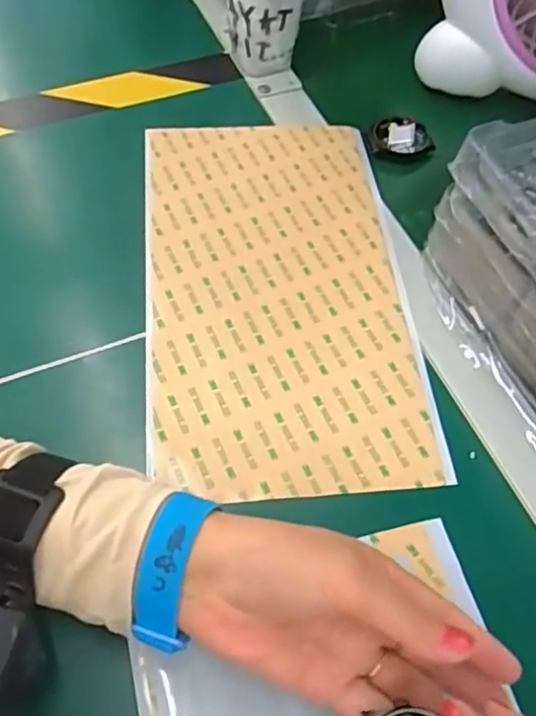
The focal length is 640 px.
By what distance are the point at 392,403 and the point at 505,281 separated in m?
0.096

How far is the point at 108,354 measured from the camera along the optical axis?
1.280ft

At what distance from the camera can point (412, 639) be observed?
24.6 cm

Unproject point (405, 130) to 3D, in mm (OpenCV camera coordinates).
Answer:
(109, -180, 506)

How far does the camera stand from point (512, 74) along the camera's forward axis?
1.711 feet

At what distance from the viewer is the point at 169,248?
1.416ft

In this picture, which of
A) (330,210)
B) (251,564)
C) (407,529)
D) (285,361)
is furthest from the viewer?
(330,210)

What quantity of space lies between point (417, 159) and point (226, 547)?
0.360 meters

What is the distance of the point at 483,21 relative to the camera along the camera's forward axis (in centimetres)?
49.1

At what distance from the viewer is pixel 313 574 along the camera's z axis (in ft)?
0.808

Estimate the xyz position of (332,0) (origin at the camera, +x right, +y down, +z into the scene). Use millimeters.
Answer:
(57, -318, 568)

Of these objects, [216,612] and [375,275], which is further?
[375,275]

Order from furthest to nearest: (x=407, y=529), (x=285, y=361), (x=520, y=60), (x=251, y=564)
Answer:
(x=520, y=60)
(x=285, y=361)
(x=407, y=529)
(x=251, y=564)

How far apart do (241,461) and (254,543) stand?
105 millimetres

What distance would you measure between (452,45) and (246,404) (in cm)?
35.1

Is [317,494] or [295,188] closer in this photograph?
[317,494]

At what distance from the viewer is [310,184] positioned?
47.3 centimetres

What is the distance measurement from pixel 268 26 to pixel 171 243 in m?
0.201

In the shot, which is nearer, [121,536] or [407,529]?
[121,536]

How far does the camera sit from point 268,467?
0.357 metres

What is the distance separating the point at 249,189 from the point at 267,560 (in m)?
0.295

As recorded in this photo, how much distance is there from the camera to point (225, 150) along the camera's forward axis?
1.591ft

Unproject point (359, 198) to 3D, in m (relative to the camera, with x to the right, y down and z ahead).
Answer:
(0.067, -0.116, 0.464)
